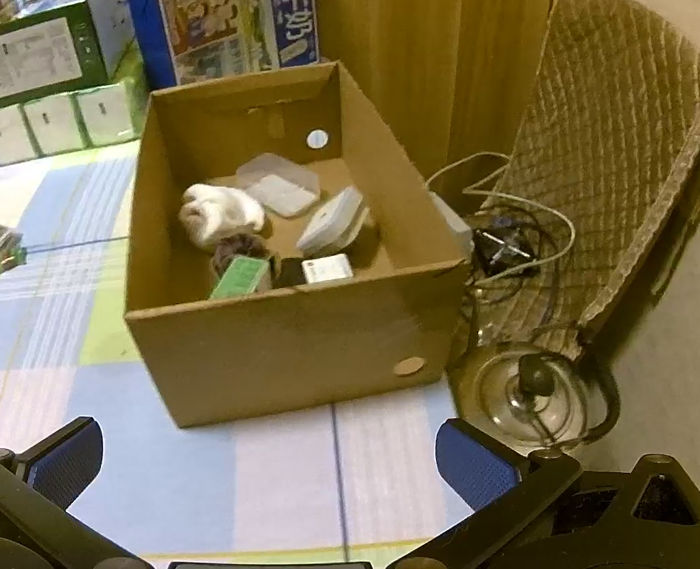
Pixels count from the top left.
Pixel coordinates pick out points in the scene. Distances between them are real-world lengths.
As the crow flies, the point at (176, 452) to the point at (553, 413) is 16.4 inches.
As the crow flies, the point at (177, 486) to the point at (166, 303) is 5.9 inches.
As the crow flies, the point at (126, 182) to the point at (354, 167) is 11.5 inches.
